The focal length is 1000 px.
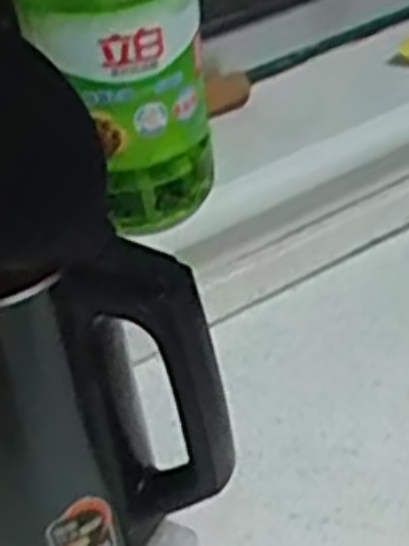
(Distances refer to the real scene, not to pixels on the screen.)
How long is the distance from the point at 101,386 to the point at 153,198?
185 mm

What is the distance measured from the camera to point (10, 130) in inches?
19.53

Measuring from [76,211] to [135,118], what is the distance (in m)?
0.171

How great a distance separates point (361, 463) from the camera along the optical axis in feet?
2.271

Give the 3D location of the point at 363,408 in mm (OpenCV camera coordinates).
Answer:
(118, 100, 734)

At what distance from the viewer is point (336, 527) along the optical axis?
2.135 ft

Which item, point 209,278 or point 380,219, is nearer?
point 209,278

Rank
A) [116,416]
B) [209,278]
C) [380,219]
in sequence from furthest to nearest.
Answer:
[380,219] > [209,278] > [116,416]

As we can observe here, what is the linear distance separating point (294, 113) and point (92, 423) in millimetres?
337

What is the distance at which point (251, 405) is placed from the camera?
72.2 cm

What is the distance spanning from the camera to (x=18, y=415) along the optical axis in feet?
1.774

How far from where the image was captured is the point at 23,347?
1.696 feet

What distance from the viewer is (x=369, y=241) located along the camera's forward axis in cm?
86.9

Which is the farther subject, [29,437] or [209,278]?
[209,278]

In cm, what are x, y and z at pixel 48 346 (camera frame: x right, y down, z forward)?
(-8.0, 3.8, 52.0)

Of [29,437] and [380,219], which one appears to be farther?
[380,219]

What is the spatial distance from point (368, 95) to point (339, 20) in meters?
0.084

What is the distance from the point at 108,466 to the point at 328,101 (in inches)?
14.56

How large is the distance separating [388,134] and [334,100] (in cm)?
6.8

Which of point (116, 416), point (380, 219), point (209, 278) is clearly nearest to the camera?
point (116, 416)

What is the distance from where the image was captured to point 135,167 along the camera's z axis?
0.665 meters

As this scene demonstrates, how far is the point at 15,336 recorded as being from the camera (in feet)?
1.682

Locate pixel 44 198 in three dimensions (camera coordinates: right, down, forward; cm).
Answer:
(-7.5, -3.4, 48.5)
